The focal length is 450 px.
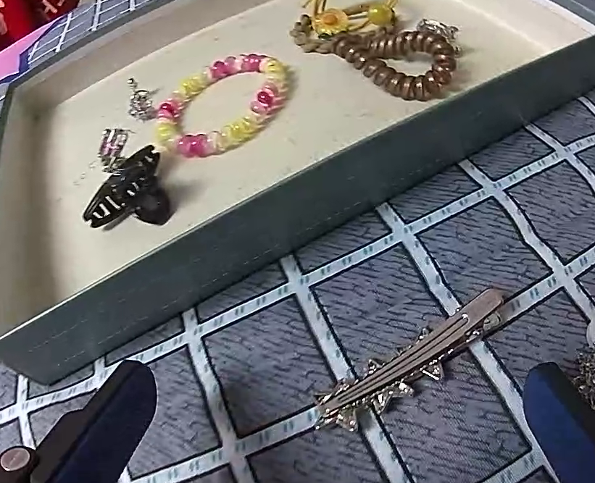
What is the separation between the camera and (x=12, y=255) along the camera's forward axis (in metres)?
0.166

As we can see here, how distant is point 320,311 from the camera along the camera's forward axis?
140mm

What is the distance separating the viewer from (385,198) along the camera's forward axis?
0.159 metres

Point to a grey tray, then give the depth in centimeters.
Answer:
(303, 203), 14.0 centimeters

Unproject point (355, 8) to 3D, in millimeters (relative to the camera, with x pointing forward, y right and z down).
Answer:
(235, 32, -137)

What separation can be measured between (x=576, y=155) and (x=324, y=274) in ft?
0.373

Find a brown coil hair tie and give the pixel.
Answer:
(407, 61)

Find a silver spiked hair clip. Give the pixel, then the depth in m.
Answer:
(412, 360), 0.124 m

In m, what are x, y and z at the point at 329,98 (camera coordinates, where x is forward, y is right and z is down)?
(0.199, 0.014, -0.066)

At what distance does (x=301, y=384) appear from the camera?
12.8cm

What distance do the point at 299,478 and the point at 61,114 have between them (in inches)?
10.15

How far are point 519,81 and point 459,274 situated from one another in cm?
7.8

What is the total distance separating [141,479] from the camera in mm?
120

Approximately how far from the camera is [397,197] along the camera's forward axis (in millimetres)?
163

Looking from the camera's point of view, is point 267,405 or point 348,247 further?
point 348,247

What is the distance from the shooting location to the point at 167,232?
0.172 meters

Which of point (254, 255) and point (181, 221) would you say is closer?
point (254, 255)

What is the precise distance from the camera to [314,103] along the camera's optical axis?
0.653ft

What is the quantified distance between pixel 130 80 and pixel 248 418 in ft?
0.724

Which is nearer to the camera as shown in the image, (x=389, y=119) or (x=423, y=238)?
(x=423, y=238)

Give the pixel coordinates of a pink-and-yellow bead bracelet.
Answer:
(225, 103)
